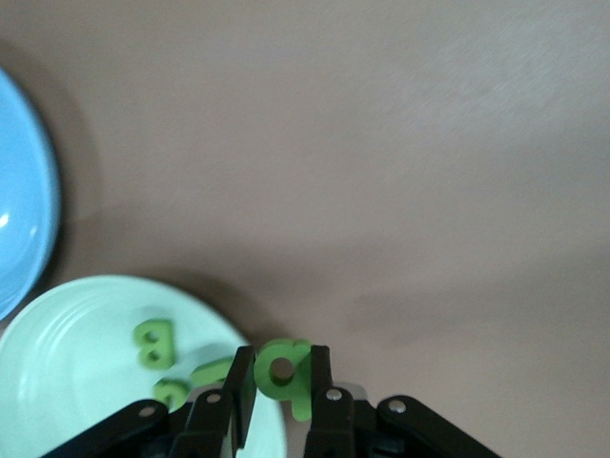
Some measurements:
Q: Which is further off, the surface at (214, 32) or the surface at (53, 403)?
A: surface at (53, 403)
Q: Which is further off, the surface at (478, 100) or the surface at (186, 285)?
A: surface at (186, 285)
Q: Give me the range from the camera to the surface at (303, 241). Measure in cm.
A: 22.1
